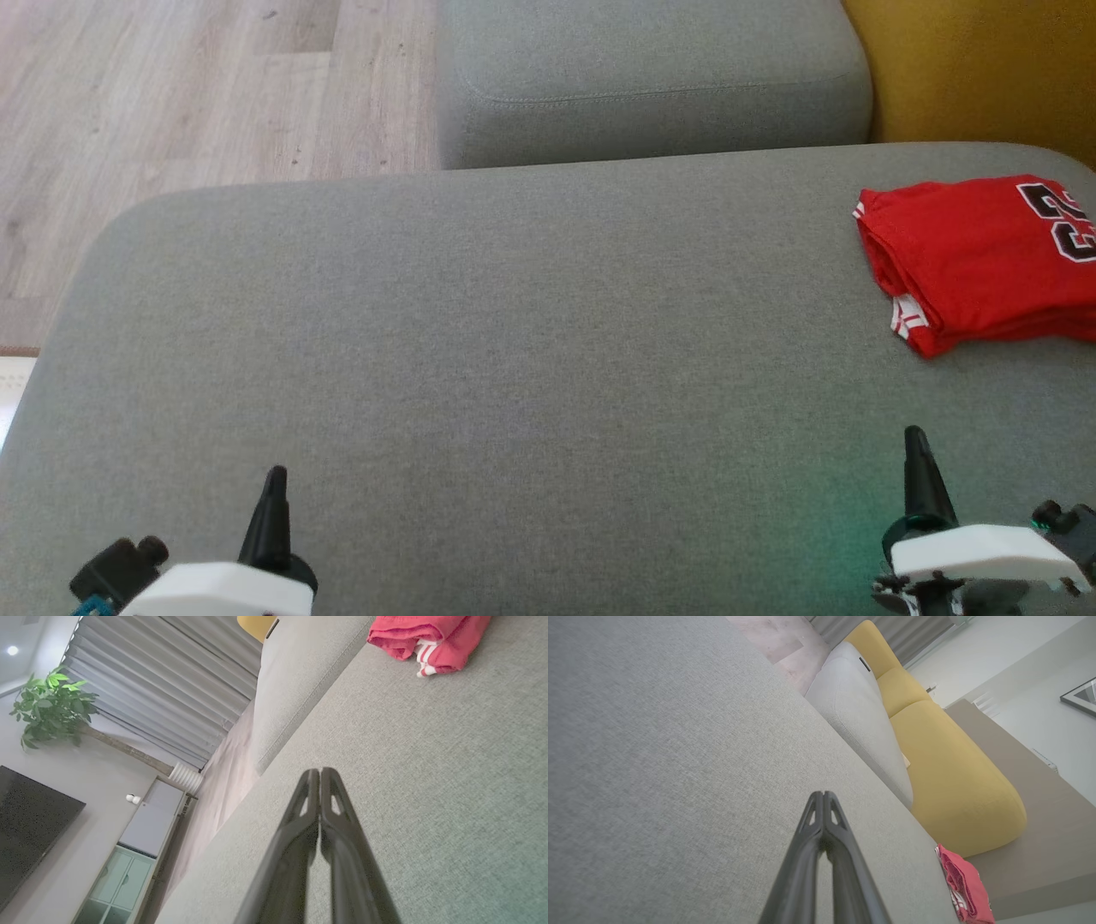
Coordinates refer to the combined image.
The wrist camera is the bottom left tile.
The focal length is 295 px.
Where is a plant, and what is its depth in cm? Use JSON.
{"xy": [52, 706], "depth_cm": 281.2}
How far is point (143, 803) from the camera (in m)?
2.715
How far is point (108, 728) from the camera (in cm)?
368.6
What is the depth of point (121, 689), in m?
3.704
